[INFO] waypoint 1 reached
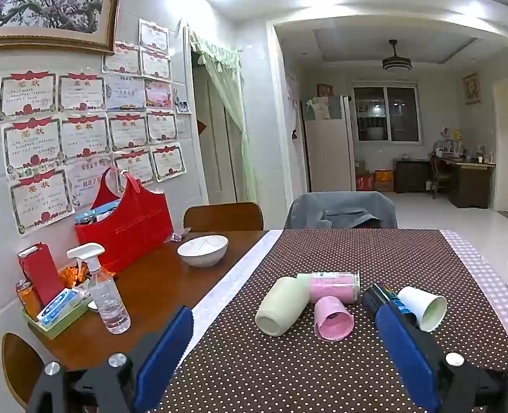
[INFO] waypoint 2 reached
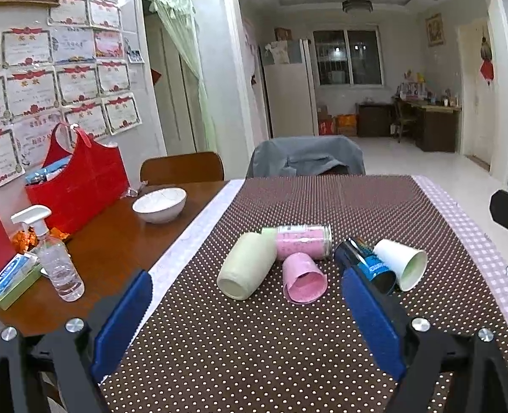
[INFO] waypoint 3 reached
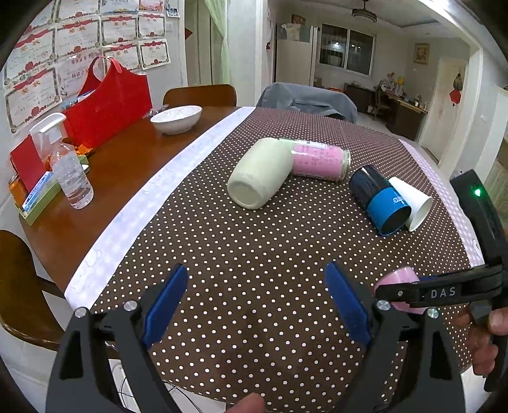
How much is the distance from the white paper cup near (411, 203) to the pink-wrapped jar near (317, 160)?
17.8 cm
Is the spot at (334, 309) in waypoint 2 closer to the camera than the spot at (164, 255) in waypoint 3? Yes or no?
no
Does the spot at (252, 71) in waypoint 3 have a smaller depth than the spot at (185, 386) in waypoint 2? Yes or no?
no
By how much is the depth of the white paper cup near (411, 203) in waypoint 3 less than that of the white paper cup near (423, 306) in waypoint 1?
9.5 cm
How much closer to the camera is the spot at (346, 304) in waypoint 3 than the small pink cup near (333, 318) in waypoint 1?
31.4 cm
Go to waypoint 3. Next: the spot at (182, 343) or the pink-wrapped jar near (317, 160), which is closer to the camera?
the spot at (182, 343)
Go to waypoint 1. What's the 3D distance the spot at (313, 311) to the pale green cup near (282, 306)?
9.9 cm
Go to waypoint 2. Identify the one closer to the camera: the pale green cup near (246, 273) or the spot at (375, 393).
the spot at (375, 393)
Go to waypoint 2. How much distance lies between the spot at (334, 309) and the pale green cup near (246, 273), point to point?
15.1 cm
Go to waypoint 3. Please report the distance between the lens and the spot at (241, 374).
13.6 cm
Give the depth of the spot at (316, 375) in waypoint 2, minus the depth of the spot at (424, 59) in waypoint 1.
-309.2 cm
